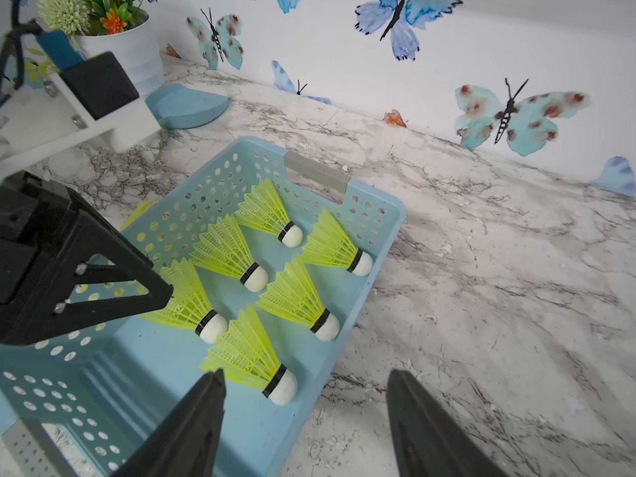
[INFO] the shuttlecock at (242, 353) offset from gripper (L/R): 5.1 cm to the left
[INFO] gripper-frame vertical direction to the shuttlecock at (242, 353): down
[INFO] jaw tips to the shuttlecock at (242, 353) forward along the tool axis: 10.4 cm
